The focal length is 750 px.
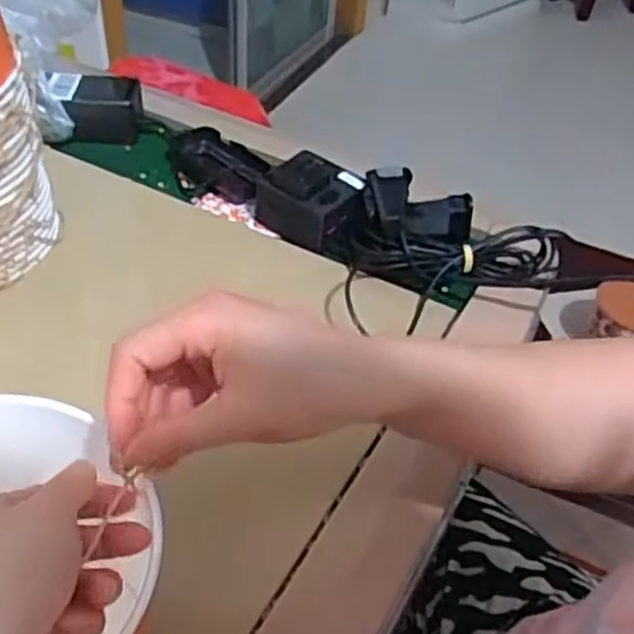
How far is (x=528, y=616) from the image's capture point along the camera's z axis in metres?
0.576

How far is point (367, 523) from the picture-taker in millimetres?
485

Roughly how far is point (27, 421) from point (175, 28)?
259.9cm

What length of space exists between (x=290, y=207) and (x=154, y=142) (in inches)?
8.57

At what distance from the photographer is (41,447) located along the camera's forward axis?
36.4 centimetres

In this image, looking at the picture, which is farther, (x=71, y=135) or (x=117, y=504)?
(x=71, y=135)

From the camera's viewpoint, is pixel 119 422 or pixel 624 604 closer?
pixel 119 422

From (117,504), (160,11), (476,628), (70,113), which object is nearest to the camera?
(117,504)

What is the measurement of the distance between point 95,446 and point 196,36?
8.602ft

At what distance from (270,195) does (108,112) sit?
220 millimetres

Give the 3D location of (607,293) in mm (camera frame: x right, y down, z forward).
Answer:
(427, -33, 1152)

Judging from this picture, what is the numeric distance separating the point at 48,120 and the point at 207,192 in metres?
0.183

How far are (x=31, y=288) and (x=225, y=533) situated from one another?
0.271 m

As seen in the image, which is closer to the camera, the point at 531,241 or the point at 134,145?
the point at 531,241

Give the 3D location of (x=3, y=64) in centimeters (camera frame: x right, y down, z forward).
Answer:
(-22.5, -18.1, 52.9)

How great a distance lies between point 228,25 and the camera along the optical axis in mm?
2758

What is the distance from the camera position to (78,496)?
0.993 ft

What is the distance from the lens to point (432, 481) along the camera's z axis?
19.08 inches

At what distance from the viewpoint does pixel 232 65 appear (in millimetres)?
2832

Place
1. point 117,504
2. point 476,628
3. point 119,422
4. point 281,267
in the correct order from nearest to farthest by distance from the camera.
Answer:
point 119,422 → point 117,504 → point 476,628 → point 281,267

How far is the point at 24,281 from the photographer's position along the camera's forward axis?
61.2 centimetres

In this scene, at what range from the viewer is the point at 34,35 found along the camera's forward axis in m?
0.806

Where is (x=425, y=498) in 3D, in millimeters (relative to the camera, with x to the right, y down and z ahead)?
(70, 118, 486)
